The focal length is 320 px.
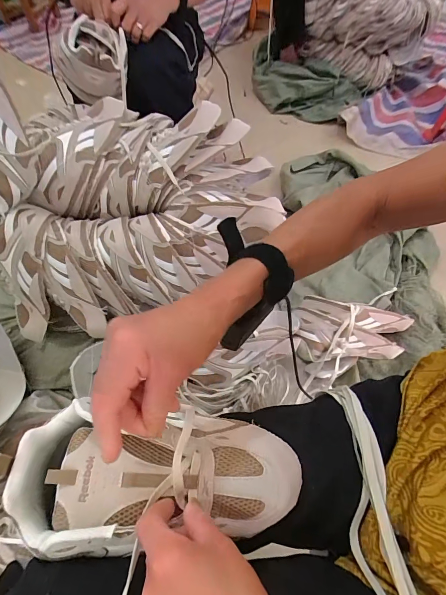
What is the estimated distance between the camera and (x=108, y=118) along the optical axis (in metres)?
0.575

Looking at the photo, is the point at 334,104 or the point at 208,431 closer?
the point at 208,431

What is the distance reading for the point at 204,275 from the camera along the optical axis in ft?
1.866

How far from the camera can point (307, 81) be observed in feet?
5.010

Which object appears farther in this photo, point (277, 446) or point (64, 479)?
point (277, 446)

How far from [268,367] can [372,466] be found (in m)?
0.433

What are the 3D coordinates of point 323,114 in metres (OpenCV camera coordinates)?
(0.442, -0.806, 1.517)

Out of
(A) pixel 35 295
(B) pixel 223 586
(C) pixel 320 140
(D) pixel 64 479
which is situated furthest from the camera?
(C) pixel 320 140

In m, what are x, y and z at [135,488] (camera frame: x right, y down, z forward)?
(-0.072, 0.157, 0.247)

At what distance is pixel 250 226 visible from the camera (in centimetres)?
55.0

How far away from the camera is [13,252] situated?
48.0cm

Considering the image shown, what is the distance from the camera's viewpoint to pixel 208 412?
0.530 m

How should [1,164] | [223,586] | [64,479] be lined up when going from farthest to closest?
[1,164], [64,479], [223,586]

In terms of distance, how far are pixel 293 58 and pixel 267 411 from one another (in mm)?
1736

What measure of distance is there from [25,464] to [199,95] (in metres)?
1.145

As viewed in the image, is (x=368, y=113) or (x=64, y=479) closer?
(x=64, y=479)

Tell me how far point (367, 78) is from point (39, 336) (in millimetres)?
1700

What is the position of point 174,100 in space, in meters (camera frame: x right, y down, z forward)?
(-0.126, -0.500, 0.857)

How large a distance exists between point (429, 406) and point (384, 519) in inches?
4.23

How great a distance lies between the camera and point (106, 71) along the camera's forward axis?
693 millimetres

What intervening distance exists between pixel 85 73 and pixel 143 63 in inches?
5.43

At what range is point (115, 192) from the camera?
55.6cm

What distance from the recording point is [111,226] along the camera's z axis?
528 mm
